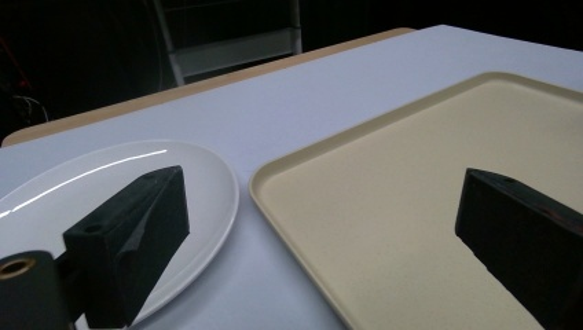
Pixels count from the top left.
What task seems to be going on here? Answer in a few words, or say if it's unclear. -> Unclear; nothing is being held
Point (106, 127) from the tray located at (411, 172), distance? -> ~35.4 cm.
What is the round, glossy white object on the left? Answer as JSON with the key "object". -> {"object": "plate"}
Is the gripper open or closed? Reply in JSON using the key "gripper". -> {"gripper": "open"}
